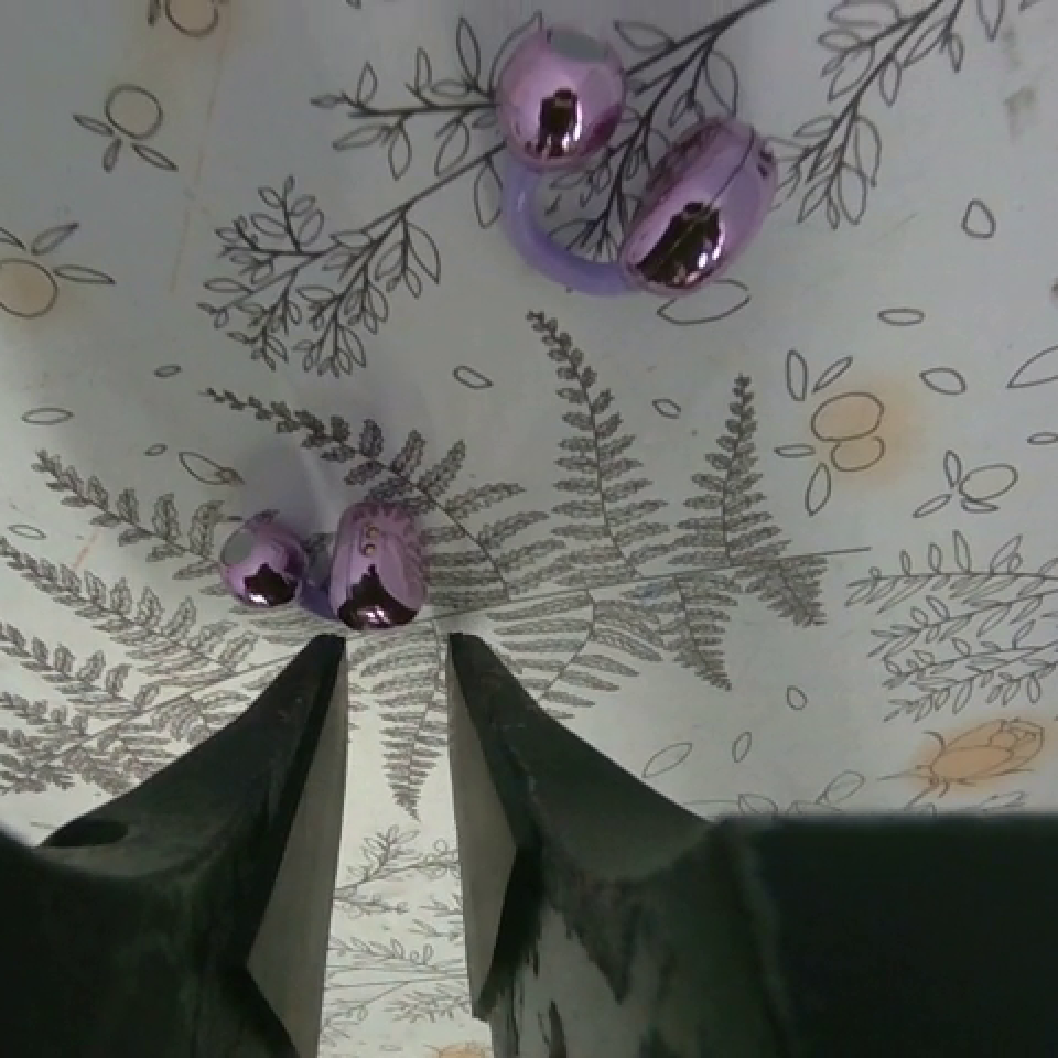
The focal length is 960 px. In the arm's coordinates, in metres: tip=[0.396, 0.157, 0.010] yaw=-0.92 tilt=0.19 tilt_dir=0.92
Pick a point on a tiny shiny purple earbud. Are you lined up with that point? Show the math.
Tiny shiny purple earbud: pixel (706, 199)
Spot straight below the gripper: (398, 628)
Error right in the picture ≈ 0.031 m
Error up in the picture ≈ 0.077 m
Picture right, in the arm's axes = (cos(yaw), sin(yaw)) = (cos(-0.92), sin(-0.92)) = (0.606, -0.796)
Picture up, in the arm's axes = (-sin(yaw), cos(yaw)) = (0.796, 0.606)
Move = error right × picture right + error up × picture up = 0.031 × (0.606, -0.796) + 0.077 × (0.796, 0.606) = (0.080, 0.022) m
Goal = tip + move = (0.396, 0.157) + (0.080, 0.022) = (0.476, 0.179) m
Distance to move = √(0.080² + 0.022²) = 0.083 m
Lined up (within 0.02 m)? 0.083 ≥ 0.02, so no
